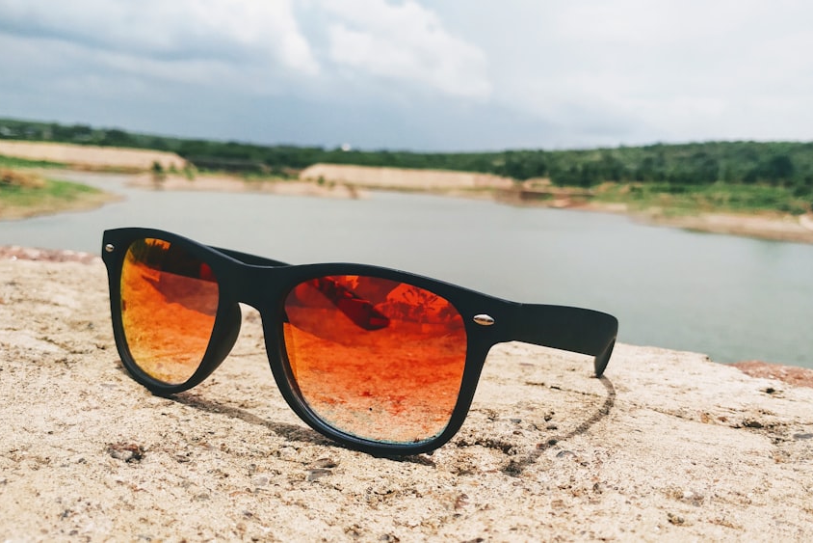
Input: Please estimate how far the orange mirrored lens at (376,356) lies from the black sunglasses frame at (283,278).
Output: 1.4 in.
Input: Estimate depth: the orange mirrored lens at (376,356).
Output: 6.9 in.
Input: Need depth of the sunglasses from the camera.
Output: 7.1 in.
